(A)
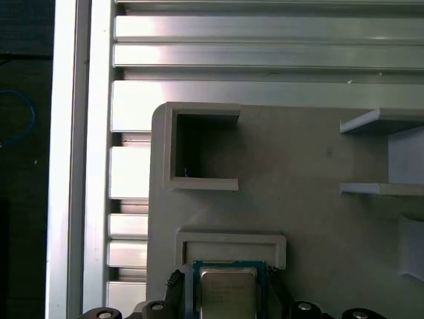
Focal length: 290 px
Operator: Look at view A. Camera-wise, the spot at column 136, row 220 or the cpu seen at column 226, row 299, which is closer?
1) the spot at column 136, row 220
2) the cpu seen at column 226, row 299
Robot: 2)
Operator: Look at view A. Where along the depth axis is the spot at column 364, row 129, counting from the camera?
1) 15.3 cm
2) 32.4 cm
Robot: 1)
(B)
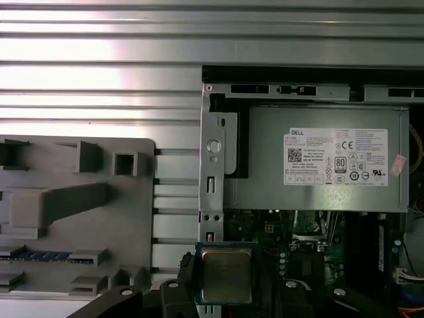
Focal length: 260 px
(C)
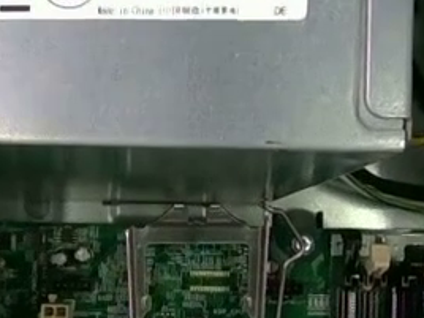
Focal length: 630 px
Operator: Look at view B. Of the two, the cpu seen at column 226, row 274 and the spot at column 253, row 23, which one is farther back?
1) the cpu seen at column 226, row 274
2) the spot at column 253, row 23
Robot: 2)
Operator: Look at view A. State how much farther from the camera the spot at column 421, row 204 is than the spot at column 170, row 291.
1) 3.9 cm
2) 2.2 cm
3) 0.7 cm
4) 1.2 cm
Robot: 1)
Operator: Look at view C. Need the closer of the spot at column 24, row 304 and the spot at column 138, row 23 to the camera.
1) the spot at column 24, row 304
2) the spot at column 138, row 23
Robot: 2)
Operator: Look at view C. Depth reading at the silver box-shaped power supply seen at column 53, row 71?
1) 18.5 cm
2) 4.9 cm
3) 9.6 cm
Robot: 3)
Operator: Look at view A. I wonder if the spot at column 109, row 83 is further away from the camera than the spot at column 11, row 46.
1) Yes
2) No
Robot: 2)
